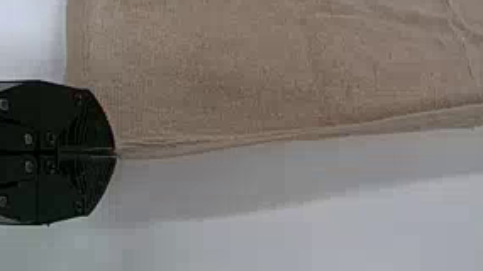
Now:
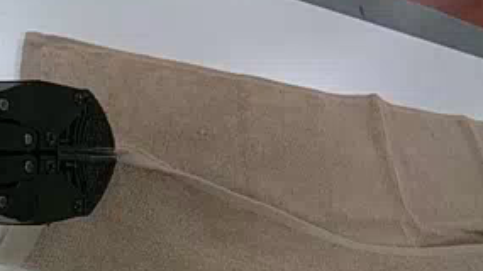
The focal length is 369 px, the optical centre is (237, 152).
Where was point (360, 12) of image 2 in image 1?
out of view
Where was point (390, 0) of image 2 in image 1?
out of view
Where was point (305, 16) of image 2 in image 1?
out of view
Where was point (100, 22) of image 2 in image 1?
out of view
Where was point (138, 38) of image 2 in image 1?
out of view
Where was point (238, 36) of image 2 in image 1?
out of view
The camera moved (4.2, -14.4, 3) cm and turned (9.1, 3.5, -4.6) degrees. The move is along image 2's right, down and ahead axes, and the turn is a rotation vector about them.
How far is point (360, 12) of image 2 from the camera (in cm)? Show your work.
In image 1: out of view, so can't triangulate
Estimated depth ≈ 216.9 cm
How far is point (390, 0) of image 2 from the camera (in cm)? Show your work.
In image 1: out of view, so can't triangulate
Estimated depth ≈ 240.6 cm
